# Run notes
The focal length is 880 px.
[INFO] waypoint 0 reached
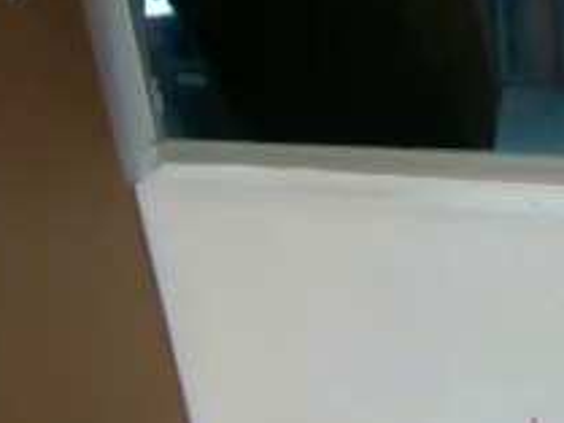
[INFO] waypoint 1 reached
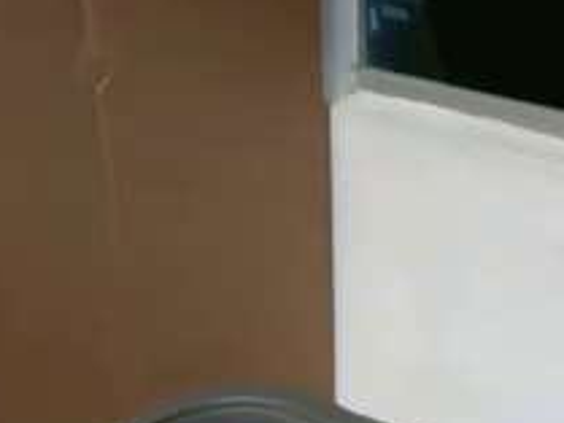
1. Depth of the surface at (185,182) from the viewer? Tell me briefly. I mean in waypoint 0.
Depth: 782 mm.
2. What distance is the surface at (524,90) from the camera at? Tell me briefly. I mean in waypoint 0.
It's about 634 mm away.
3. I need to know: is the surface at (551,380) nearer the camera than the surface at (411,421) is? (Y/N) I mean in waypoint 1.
Y
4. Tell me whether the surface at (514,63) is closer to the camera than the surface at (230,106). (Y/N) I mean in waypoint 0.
Y
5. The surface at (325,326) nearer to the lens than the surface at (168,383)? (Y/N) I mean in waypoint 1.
N
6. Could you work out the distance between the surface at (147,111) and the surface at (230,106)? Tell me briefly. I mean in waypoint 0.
Straight line: 76 mm.
